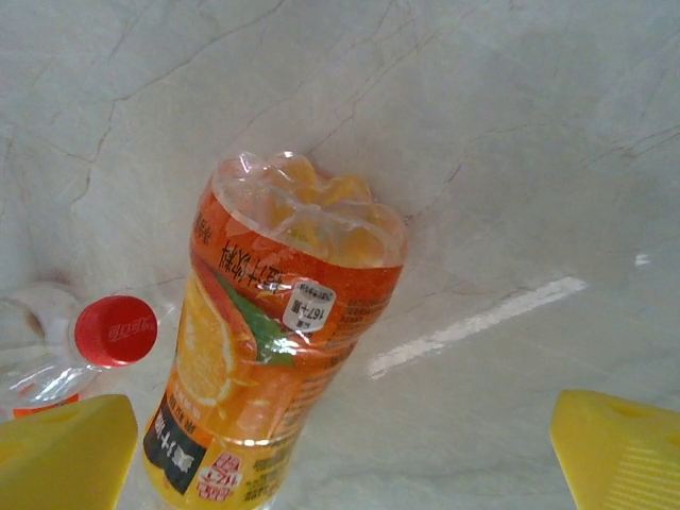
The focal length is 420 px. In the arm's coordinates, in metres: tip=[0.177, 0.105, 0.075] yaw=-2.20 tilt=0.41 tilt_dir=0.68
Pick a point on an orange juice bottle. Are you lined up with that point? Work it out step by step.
Orange juice bottle: pixel (299, 254)
Spot straight below the gripper: (414, 290)
Error right in the picture ~ -0.015 m
Error up in the picture ~ 0.032 m
Picture right, in the arm's axes = (cos(yaw), sin(yaw)) = (cos(-2.20), sin(-2.20)) = (-0.589, -0.808)
Picture up, in the arm's axes = (-sin(yaw), cos(yaw)) = (0.808, -0.589)
Move = error right * picture right + error up * picture up = -0.015 * (-0.589, -0.808) + 0.032 * (0.808, -0.589) = (0.035, -0.007) m
Goal = tip + move = (0.177, 0.105) + (0.035, -0.007) = (0.212, 0.098) m
Length of the move = sqrt(0.035**2 + (-0.007)**2) = 0.036 m
Lined up (within 0.02 m)? 0.036 >= 0.02, so no
